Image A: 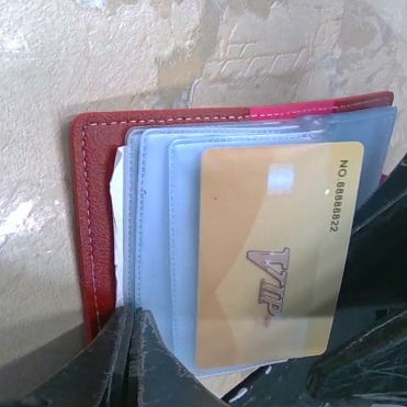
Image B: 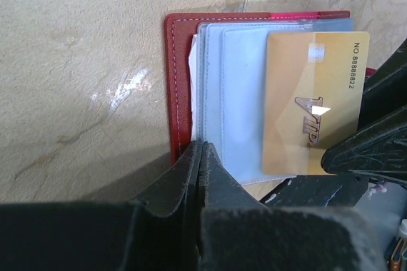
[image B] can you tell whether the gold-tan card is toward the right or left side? Right.
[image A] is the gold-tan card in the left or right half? Right.
